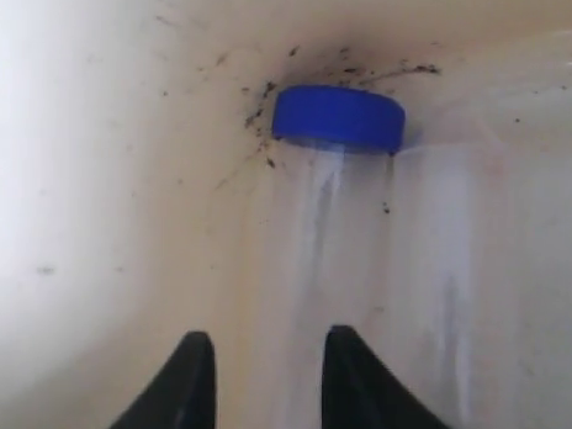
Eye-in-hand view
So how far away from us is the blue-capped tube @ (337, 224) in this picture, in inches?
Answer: I'd estimate 6.8in.
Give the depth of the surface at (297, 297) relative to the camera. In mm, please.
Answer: 173mm from the camera.
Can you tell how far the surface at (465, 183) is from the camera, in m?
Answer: I'd estimate 0.162m.
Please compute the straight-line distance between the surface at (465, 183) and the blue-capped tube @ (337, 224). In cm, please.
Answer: 3.6cm
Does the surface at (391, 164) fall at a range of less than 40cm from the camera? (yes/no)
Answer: Yes
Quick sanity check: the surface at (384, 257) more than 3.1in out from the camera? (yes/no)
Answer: Yes
